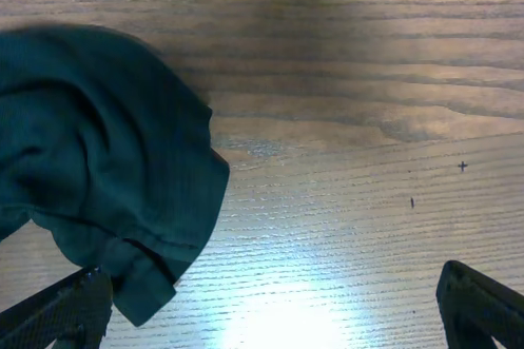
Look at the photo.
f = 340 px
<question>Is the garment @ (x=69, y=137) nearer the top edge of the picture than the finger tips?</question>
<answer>Yes.</answer>
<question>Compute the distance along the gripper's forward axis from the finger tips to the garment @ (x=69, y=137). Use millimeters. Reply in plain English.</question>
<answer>Moving straight along its axis, the tool tip reaches the level of the garment @ (x=69, y=137) after 83mm.</answer>
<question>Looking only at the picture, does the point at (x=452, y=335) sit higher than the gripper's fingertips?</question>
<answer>No.</answer>
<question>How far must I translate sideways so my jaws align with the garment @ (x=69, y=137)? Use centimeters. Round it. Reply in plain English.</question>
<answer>The horizontal offset in the image from the tool tip to the garment @ (x=69, y=137) is 10cm left.</answer>
